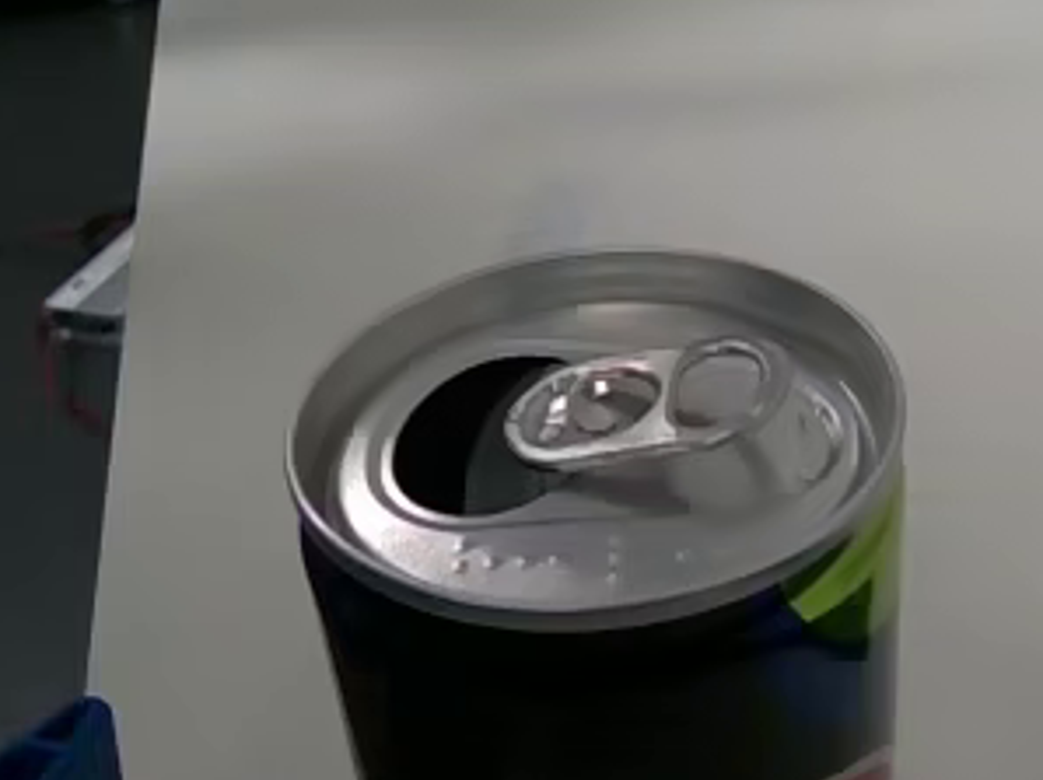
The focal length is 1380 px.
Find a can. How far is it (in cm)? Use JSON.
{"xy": [614, 631], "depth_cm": 9.6}
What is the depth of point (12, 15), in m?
3.255
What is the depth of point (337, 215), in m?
0.383
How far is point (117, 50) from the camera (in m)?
2.998
